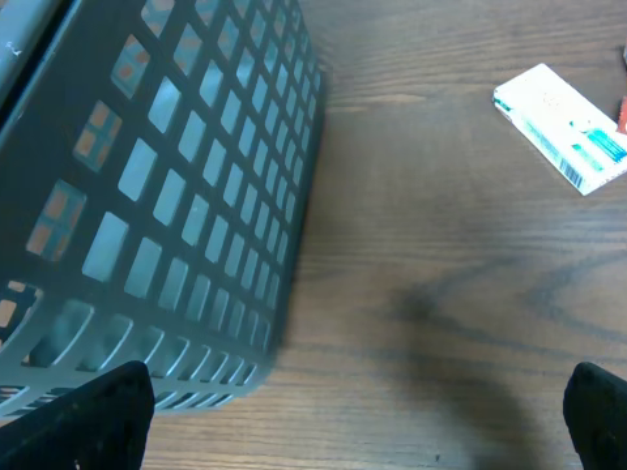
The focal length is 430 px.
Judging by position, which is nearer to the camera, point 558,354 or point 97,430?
point 97,430

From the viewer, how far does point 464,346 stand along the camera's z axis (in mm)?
302

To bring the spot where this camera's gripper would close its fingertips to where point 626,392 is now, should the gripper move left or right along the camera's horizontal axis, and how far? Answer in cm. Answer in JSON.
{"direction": "right", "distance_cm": 4.8}

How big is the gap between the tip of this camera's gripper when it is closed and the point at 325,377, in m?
0.246

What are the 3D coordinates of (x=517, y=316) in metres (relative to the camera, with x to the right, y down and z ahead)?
(0.150, 0.060, 0.297)

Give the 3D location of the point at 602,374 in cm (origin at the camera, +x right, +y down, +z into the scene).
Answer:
(5.8, 2.8, 7.9)

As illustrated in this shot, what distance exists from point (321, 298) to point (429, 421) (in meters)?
0.127

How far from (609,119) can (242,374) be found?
336mm

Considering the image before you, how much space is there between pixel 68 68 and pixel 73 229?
0.171 feet

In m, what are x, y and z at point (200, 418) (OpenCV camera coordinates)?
(-0.090, 0.148, 0.350)

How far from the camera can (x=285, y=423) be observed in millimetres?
325

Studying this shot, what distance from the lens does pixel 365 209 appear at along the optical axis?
15.02 inches

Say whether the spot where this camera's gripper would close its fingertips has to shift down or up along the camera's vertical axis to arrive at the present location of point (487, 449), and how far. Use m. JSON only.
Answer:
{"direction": "down", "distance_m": 0.109}

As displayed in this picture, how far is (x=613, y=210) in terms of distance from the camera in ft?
0.995

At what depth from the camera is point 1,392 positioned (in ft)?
0.474

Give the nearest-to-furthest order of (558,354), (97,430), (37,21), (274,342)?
(97,430) < (37,21) < (558,354) < (274,342)

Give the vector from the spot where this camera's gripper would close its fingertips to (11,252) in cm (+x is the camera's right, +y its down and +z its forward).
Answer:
(-9.5, -2.9, 3.5)

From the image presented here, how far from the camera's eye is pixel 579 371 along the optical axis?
0.087m

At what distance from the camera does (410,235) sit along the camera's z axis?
1.163 feet

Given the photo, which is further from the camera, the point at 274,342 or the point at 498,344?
the point at 274,342

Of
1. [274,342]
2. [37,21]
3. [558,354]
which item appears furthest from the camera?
[274,342]

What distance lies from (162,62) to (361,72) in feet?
1.016

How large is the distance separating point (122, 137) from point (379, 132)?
28.8cm

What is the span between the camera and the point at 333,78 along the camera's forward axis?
0.469m

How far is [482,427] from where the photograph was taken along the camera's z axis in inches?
10.85

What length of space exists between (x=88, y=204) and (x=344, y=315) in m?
0.230

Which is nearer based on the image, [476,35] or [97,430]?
[97,430]
